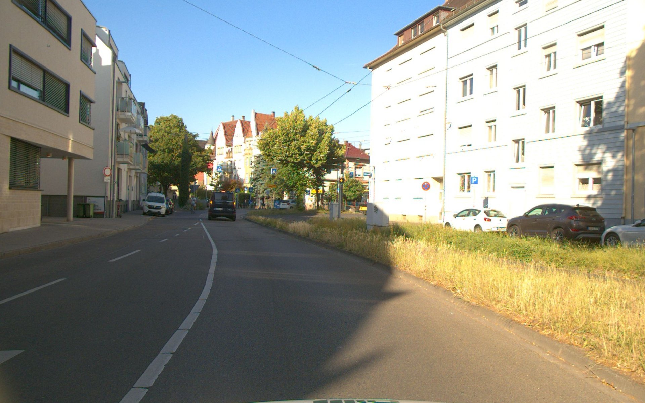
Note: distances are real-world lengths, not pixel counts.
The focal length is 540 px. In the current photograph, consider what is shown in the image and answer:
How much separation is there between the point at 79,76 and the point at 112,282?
2057cm

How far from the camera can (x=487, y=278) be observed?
8.59 meters

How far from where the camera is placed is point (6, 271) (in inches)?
474

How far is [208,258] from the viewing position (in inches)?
566

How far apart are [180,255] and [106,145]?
2350 cm

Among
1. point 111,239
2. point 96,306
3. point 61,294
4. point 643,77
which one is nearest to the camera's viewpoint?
point 96,306

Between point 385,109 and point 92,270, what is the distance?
37366 mm

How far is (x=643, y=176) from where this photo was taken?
75.4 feet

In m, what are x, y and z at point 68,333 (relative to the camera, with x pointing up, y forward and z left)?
(-1.52, 6.38, 3.06)

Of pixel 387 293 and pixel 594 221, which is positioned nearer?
pixel 387 293

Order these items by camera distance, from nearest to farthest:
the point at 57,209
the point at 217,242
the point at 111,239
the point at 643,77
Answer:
the point at 217,242, the point at 111,239, the point at 643,77, the point at 57,209

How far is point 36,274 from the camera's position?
11.4 m

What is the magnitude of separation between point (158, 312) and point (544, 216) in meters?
18.6

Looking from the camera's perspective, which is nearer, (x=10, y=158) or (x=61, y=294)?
(x=61, y=294)

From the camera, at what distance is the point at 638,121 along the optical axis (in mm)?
23239

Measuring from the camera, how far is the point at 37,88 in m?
22.1

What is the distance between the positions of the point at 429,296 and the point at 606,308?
8.74 feet

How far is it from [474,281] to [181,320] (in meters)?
4.33

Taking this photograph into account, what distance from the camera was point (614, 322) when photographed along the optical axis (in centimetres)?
602

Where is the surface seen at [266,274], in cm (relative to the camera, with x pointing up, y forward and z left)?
(-153, 1148, 130)

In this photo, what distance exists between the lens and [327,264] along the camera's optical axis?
510 inches

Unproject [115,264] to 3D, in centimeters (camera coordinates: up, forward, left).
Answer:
(-153, 1316, 514)

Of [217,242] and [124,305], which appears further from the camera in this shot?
[217,242]
